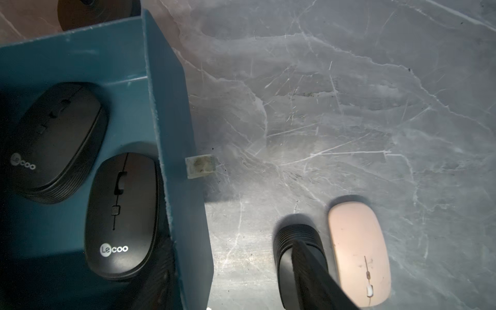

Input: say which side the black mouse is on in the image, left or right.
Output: Left.
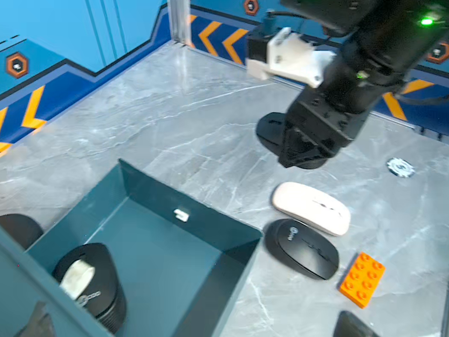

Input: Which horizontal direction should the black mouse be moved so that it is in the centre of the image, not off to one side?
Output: Left.
